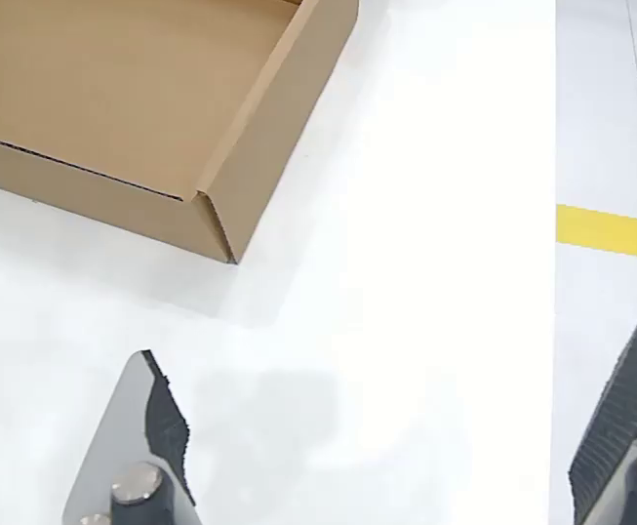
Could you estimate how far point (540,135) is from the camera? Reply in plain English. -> 11.4 inches, roughly.
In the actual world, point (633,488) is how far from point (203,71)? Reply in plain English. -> 12.4 inches
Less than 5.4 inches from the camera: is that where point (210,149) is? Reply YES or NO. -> NO
